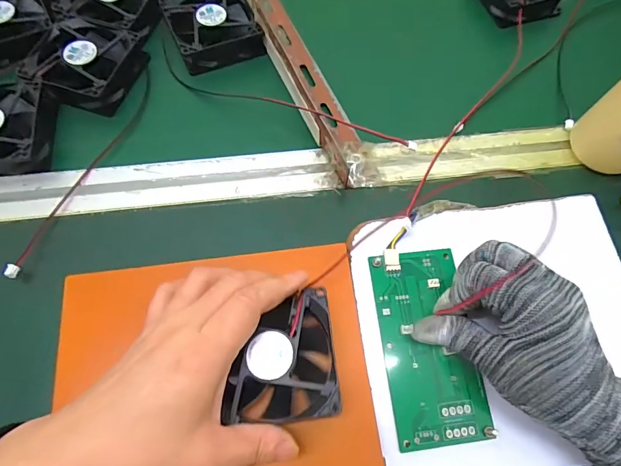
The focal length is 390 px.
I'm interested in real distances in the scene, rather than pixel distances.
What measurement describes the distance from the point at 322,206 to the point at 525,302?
0.592 ft

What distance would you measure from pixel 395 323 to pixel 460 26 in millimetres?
446

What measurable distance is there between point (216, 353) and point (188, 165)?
195mm

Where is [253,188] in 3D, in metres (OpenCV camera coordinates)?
(-0.048, -0.037, 0.342)

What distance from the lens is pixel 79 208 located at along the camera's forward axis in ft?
1.096

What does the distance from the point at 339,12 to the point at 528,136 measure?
12.29 inches

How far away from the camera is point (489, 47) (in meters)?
0.520

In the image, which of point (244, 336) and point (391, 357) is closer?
point (244, 336)

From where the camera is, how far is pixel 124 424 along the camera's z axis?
18.9 cm

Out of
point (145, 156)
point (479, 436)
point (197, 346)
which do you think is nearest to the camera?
point (197, 346)

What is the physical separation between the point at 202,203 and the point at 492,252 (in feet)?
0.747

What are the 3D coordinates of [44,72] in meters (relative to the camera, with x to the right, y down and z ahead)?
(-0.232, -0.139, 0.370)

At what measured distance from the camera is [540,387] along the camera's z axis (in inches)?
8.04

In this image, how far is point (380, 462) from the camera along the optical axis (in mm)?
237

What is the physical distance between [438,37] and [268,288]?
0.473 metres

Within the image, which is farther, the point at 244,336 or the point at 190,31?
the point at 190,31

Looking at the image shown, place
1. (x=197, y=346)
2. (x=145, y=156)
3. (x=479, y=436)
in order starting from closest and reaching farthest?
(x=197, y=346) → (x=479, y=436) → (x=145, y=156)

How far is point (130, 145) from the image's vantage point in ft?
1.215

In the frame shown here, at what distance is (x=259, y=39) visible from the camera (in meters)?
0.400

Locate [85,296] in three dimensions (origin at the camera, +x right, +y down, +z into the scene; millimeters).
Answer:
(-150, 43, 270)

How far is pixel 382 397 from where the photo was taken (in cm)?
25.5

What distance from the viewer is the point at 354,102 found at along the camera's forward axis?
1.876 ft

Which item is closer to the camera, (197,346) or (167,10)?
(197,346)
